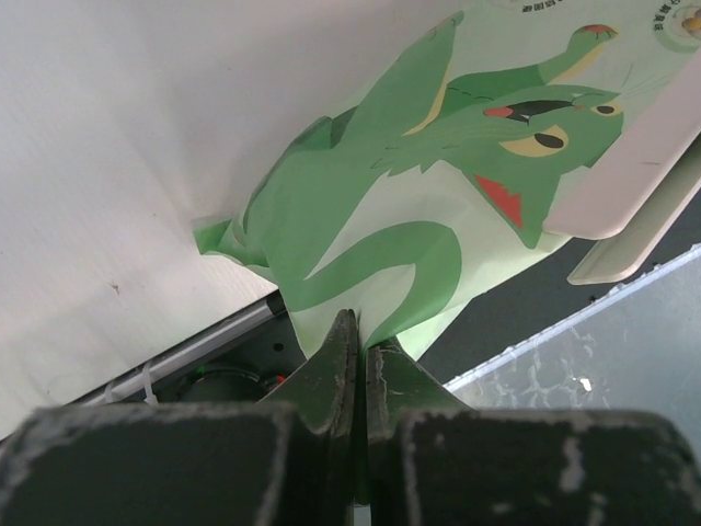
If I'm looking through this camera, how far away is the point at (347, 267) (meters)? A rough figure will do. Around 0.14 meters.
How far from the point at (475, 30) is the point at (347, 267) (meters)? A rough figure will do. 0.14 meters
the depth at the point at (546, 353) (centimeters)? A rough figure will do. I'd say 34 centimeters.
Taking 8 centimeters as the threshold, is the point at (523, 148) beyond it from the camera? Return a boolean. true
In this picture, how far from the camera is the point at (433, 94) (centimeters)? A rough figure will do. Around 20 centimeters.
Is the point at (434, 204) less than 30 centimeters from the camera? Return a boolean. true
